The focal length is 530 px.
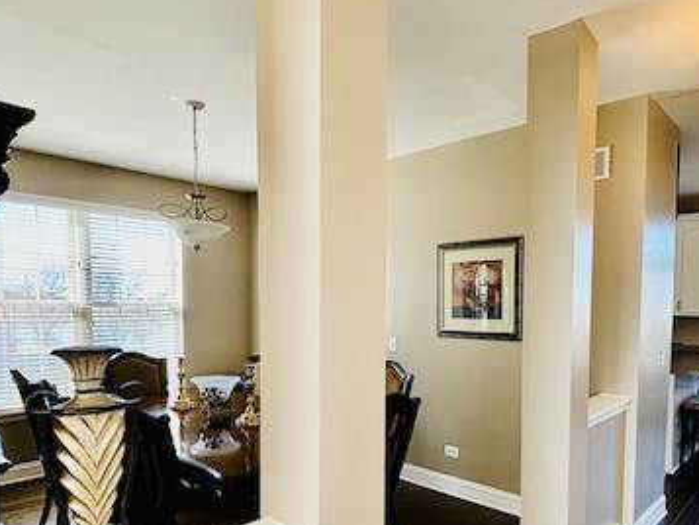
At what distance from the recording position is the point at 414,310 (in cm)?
438

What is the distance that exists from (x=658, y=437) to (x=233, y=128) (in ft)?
12.1

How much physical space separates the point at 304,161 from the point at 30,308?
13.7 feet

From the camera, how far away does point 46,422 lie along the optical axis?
96cm

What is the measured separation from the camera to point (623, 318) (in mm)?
3120

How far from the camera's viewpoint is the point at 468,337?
394 centimetres

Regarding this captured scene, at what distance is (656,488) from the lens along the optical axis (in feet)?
10.9

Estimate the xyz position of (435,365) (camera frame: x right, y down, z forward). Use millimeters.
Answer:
(706, 846, 4155)

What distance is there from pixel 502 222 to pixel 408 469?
2160 millimetres

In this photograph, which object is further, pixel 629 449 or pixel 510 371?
pixel 510 371

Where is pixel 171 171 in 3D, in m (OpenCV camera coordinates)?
(-1.65, -0.81, 5.27)

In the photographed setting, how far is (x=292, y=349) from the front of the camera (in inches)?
49.3

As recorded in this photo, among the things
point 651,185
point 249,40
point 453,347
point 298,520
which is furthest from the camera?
point 453,347

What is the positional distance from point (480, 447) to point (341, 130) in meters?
3.16

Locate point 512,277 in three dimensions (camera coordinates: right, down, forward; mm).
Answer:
(1166, 123, 3713)

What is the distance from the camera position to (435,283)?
424 cm

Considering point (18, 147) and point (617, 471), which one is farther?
point (18, 147)

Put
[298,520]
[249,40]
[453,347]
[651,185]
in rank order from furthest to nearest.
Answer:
1. [453,347]
2. [651,185]
3. [249,40]
4. [298,520]

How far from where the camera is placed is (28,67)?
3098mm

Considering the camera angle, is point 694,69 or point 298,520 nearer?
point 298,520

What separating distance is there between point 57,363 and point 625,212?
4.66 m

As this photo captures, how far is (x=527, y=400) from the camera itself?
8.00 feet

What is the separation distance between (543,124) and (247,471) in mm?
2169
